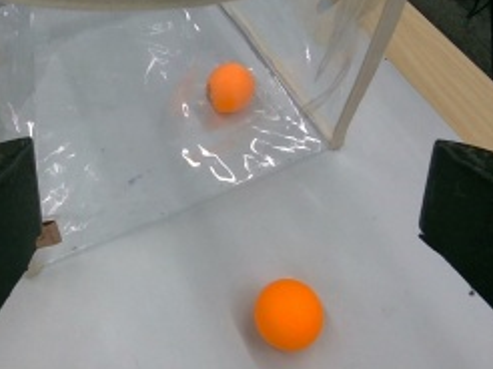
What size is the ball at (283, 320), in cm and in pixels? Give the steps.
Actual span ≈ 4.1 cm
Edge pixels: (264, 340), (313, 290)
Apparent span = √((313 − 264)² + (340 − 290)²) = 70 px
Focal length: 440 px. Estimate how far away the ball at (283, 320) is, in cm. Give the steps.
Depth = focal length × actual span ÷ apparent span = 440 × 4.1 ÷ 70 = 25.8 cm
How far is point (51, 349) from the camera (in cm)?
25.9
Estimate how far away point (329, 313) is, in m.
0.276
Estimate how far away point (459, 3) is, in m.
1.410
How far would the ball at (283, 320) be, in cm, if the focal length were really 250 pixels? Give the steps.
Depth = focal length × actual span ÷ apparent span = 250 × 4.1 ÷ 70 = 14.6 cm
